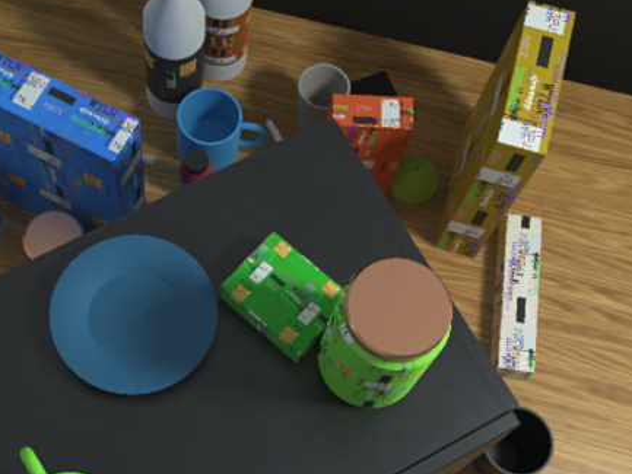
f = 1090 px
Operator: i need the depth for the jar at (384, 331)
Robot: 0.79 m
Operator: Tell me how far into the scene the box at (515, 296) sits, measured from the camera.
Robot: 1.38 m
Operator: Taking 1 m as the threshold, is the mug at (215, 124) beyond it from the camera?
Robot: yes
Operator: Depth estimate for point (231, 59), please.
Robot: 1.45 m
